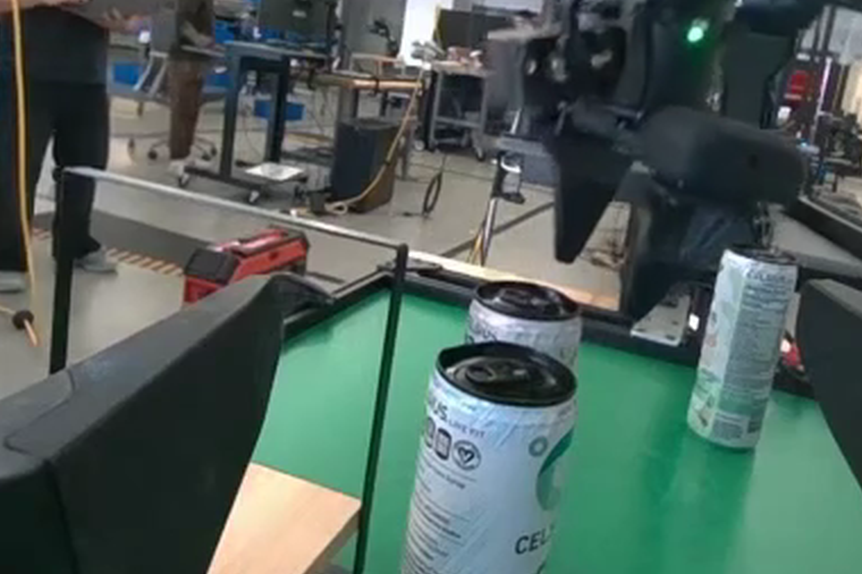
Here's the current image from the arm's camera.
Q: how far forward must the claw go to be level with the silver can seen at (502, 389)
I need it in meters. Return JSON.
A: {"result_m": 0.127}
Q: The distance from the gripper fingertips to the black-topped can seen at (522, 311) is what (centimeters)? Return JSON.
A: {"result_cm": 25.2}
